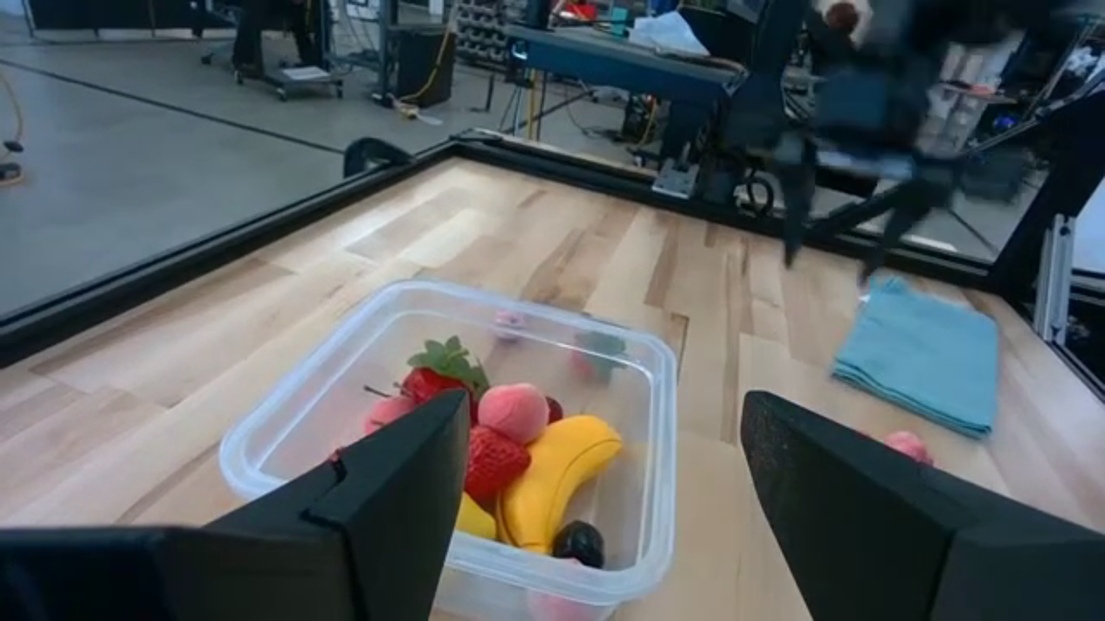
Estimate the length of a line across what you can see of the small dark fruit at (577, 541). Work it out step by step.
Real span ~ 2.4 cm
Opposite edges: (556, 535), (603, 549)
Span in the image = sqrt((603 - 556)**2 + (549 - 535)**2) = 49 px
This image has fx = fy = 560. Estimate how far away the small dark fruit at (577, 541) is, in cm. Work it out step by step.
Distance = focal length * real span / span in the image = 560 * 2.4 / 49 = 27.4 cm
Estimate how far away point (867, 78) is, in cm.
33.6
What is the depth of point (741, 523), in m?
0.310
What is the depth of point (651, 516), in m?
0.233
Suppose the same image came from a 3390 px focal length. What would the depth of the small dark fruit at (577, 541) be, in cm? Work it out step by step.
Distance = focal length * real span / span in the image = 3390 * 2.4 / 49 = 166.0 cm
